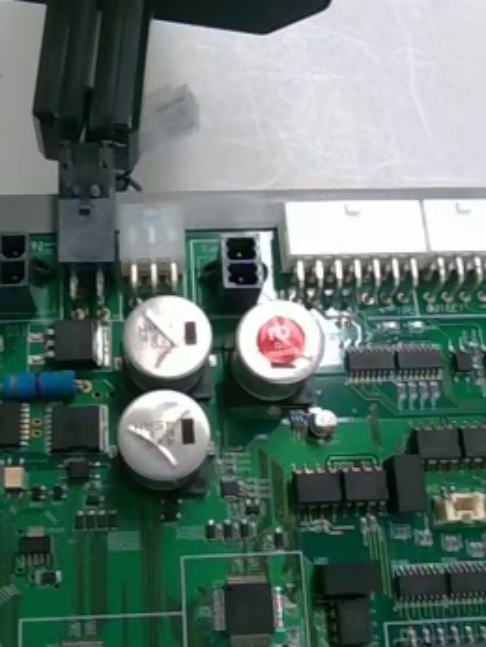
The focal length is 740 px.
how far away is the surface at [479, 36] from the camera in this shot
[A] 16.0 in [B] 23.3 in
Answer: [A]
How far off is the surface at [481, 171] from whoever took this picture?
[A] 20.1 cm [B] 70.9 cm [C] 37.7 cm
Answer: [C]
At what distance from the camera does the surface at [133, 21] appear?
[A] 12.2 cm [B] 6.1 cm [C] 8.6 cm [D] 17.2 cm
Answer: [D]
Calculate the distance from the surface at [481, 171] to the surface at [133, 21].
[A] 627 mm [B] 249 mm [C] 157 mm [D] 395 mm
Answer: [B]
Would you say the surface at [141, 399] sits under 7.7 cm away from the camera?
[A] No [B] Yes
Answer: [A]
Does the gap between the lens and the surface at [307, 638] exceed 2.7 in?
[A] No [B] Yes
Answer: [B]
